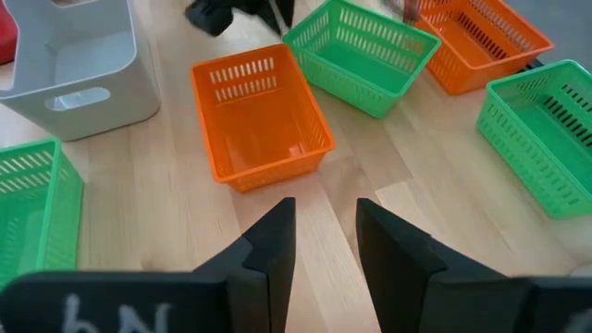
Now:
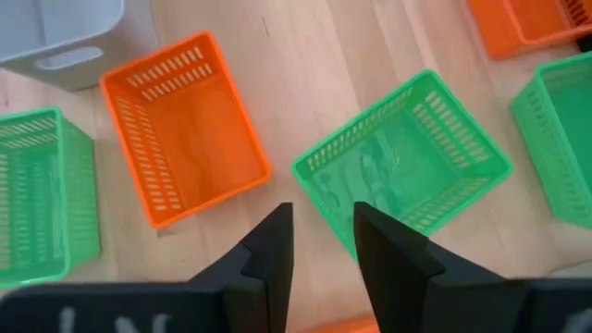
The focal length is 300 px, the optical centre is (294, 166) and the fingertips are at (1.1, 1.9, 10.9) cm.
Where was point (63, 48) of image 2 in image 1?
[75, 85]
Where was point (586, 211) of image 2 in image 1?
[584, 201]
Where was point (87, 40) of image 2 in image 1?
[98, 79]
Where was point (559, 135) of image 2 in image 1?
[526, 133]
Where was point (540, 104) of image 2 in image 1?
[501, 112]
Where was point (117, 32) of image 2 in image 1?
[128, 73]
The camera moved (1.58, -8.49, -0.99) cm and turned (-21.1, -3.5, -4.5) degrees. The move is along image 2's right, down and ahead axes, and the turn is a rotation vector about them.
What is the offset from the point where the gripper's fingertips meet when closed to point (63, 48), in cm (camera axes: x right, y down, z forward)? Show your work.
Match in image 1: (75, 85)
Lens distortion: small
Corrected for the turn = (75, 85) rotated by (21.1, 3.5, 4.5) degrees = (74, -67)
Disparity in y = -67 − 48 = -115 px
Pixels from centre = -67 − 166 = -233 px
Depth = (focal length × move down − pixels from centre × move ahead) / disparity = (300 × (-8.49) − (-233) × (-0.99)) / (-115) = (-2547 − 230.67) / (-115) = -2777.67 / (-115) = 24.2 cm
Right of the camera ≈ -18.9 cm
Down from the camera ≈ -9.6 cm
Offset = (right, down, depth) − fingertips = (-18.9, -9.6, 24.2) − (1.1, 1.9, 10.9) = (-20.0, -11.5, 13.3) cm
Between the fingers? no
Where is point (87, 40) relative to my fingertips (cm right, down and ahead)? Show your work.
Match in image 1: (98, 79)
Lens distortion: small
Corrected for the turn = (98, 79) rotated by (21.1, 3.5, 4.5) degrees = (99, -74)
Disparity in y = -74 − 40 = -114 px
Pixels from centre = -74 − 166 = -240 px
Depth = (focal length × move down − pixels from centre × move ahead) / disparity = (300 × (-8.49) − (-240) × (-0.99)) / (-114) = (-2547 − 237.6) / (-114) = -2784.6 / (-114) = 24.4 cm
Right of the camera ≈ -17.0 cm
Down from the camera ≈ -10.4 cm
Offset = (right, down, depth) − fingertips = (-17.0, -10.4, 24.4) − (1.1, 1.9, 10.9) = (-18.1, -12.3, 13.5) cm
Between the fingers? no
